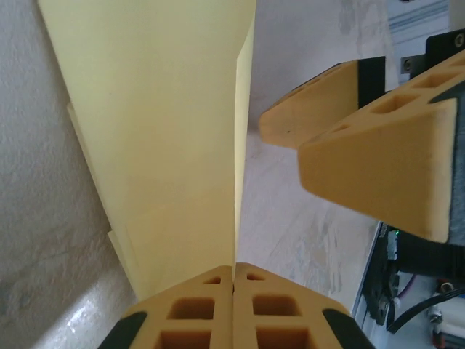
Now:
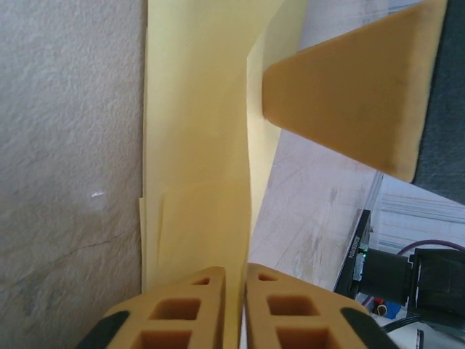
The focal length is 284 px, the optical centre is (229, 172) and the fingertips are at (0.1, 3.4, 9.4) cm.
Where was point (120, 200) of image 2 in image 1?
[72, 217]
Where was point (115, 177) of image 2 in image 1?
[63, 200]
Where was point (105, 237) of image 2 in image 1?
[63, 249]
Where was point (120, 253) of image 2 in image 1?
[80, 260]
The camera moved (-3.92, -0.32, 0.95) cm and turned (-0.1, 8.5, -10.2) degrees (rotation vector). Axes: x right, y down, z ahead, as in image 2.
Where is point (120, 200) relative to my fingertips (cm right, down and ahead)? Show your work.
In image 1: (72, 217)
Lens distortion: small
With the camera's turn undone = (72, 217) rotated by (0.1, -8.5, 10.2) degrees = (6, 186)
Parallax in x = 6 − 120 = -114 px
Pixels from centre = 6 − 229 = -223 px
Depth = (focal length × move right − pixels from centre × move ahead) ÷ parallax = (284 × (-3.92) − (-223) × 0.95) ÷ (-114) = (-1113.28 − (-211.85)) ÷ (-114) = -901.43 ÷ (-114) = 7.9 cm
Right of the camera = (x − centre x) × depth ÷ focal length = (120 − 229) × 7.9 ÷ 284 = -3.0 cm
Down from the camera = (y − centre y) × depth ÷ focal length = (200 − 172) × 7.9 ÷ 284 = 0.8 cm
From the fingertips = (right, down, depth) − fingertips = (-3.0, 0.8, 7.9) − (0.1, 3.4, 9.4) = (-3.1, -2.6, -1.5) cm
Between the fingers? no
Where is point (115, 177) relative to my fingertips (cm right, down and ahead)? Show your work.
In image 1: (63, 200)
Lens distortion: small
With the camera's turn undone = (63, 200) rotated by (0.1, -8.5, 10.2) degrees = (-2, 165)
Parallax in x = -2 − 115 = -117 px
Pixels from centre = -2 − 229 = -231 px
Depth = (focal length × move right − pixels from centre × move ahead) ÷ parallax = (284 × (-3.92) − (-231) × 0.95) ÷ (-117) = (-1113.28 − (-219.45)) ÷ (-117) = -893.83 ÷ (-117) = 7.6 cm
Right of the camera = (x − centre x) × depth ÷ focal length = (115 − 229) × 7.6 ÷ 284 = -3.1 cm
Down from the camera = (y − centre y) × depth ÷ focal length = (177 − 172) × 7.6 ÷ 284 = 0.1 cm
From the fingertips = (right, down, depth) − fingertips = (-3.1, 0.1, 7.6) − (0.1, 3.4, 9.4) = (-3.2, -3.3, -1.8) cm
Between the fingers? no
